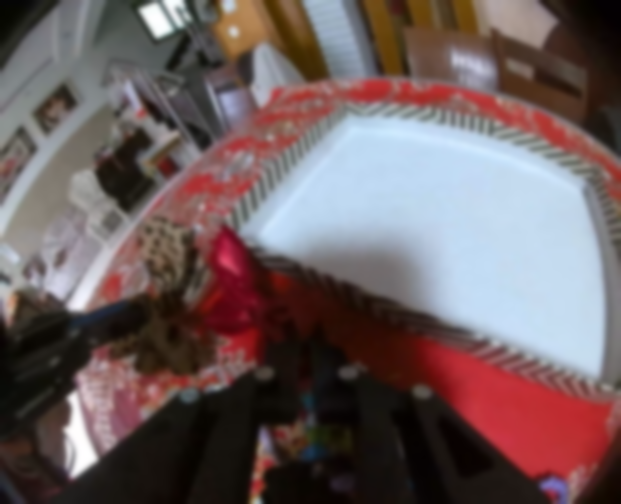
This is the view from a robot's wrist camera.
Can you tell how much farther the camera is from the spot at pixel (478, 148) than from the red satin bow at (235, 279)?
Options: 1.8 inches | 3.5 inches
1.8 inches
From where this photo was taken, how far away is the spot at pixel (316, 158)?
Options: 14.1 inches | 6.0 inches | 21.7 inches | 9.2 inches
9.2 inches
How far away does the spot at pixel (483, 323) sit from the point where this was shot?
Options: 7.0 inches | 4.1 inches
4.1 inches
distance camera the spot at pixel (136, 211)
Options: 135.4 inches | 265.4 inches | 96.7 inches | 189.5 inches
96.7 inches
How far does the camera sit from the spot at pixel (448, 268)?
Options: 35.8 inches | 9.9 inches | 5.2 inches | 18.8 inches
5.2 inches
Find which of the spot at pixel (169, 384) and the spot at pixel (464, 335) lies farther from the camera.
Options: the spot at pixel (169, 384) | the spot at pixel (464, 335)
the spot at pixel (169, 384)
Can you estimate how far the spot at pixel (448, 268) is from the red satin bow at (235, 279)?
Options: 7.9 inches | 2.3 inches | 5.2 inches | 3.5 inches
5.2 inches
